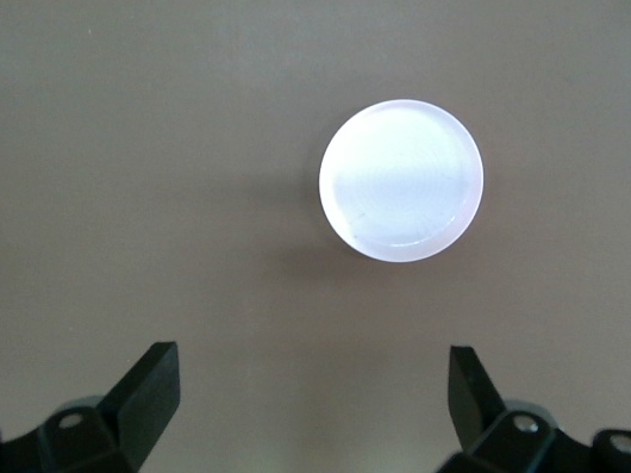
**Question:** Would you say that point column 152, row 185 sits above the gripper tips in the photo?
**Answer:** Yes.

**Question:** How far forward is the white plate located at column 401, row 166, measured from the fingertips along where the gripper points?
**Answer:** Still 374 millimetres.

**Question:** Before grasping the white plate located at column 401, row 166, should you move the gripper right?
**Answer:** Yes

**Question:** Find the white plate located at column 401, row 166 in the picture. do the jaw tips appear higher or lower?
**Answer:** In the picture, the jaw tips appear lower than the white plate located at column 401, row 166.

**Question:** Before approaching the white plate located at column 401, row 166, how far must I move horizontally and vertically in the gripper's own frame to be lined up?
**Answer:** Move 76 millimetres right and 43 millimetres up.

